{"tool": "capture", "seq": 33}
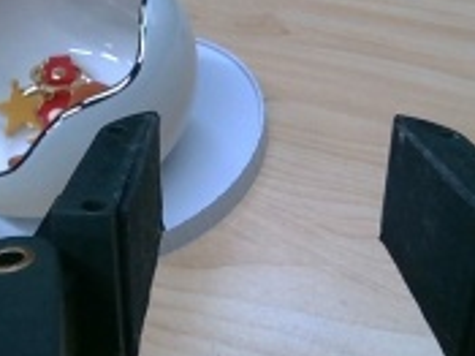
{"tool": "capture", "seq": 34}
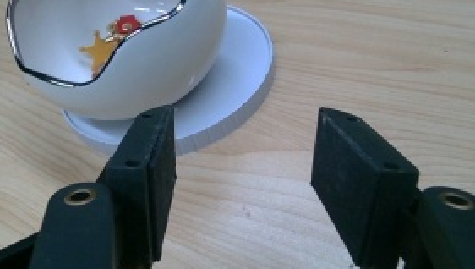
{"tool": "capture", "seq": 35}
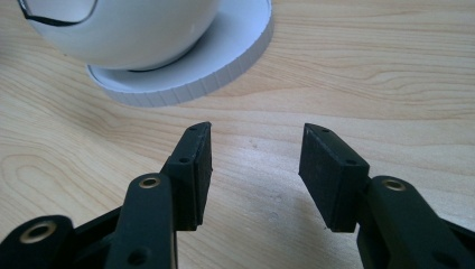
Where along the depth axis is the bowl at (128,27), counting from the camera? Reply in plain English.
Maybe 5.0 inches.
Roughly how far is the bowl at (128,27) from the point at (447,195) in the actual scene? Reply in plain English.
It's about 6.8 inches.
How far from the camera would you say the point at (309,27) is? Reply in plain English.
About 7.7 inches from the camera.
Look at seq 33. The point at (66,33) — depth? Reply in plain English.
Maybe 12.5 inches.
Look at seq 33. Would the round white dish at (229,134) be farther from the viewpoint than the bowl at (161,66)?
yes
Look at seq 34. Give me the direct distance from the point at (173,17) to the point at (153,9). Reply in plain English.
It comes to 4.5 inches.
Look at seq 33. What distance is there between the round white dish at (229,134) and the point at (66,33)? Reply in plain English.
Approximately 4.2 inches.
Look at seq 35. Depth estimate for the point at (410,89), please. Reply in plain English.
Around 5.6 inches.
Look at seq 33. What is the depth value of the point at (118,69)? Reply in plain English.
I'd say 12.3 inches.
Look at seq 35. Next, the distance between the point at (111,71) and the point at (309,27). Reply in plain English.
Roughly 6.4 inches in a straight line.
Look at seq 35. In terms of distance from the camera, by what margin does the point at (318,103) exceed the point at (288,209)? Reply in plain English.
1.3 inches more distance.
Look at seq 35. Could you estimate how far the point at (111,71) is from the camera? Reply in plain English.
About 7.6 inches.
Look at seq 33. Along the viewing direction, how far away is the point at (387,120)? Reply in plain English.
Maybe 12.5 inches.
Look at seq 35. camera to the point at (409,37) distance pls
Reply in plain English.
Around 6.6 inches.
